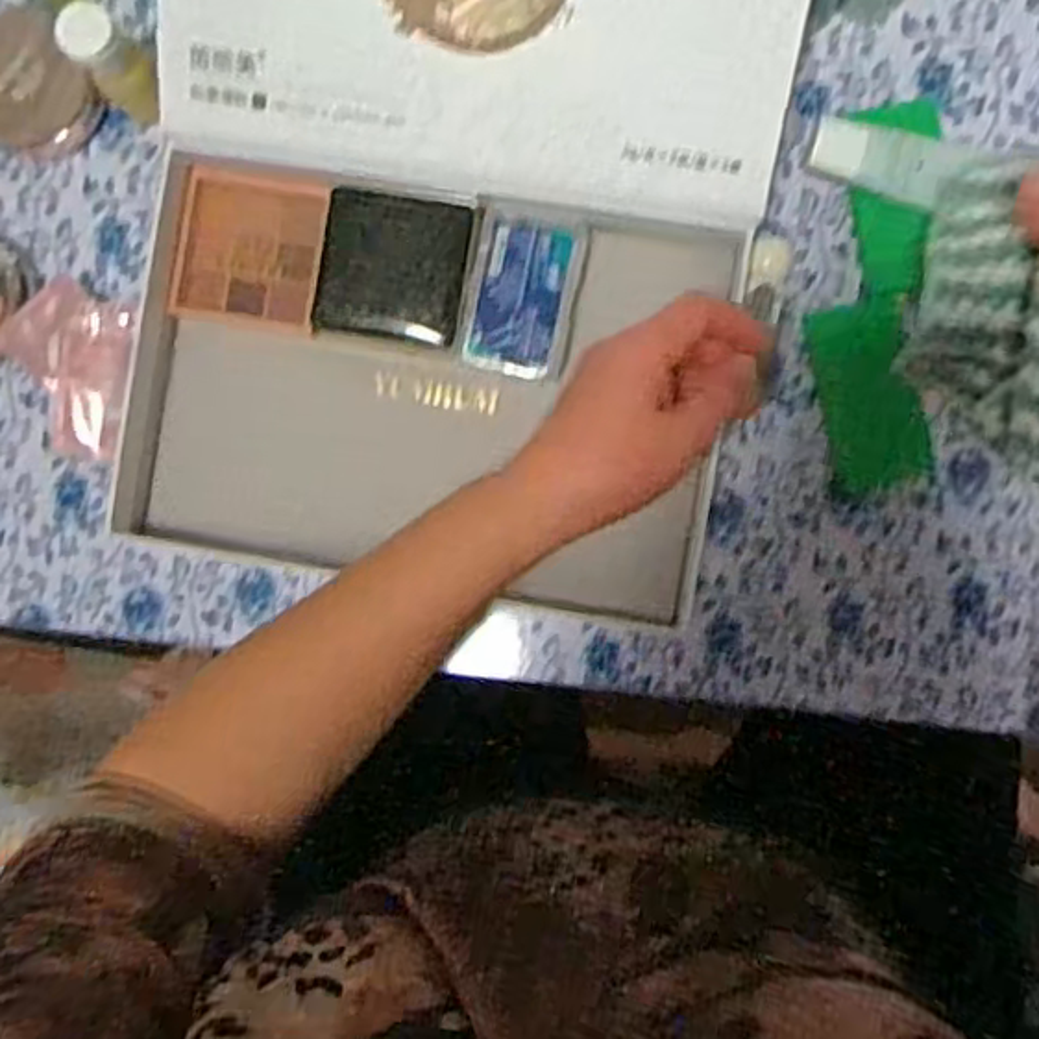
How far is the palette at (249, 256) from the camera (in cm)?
51.2
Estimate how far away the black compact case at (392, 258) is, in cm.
50.9
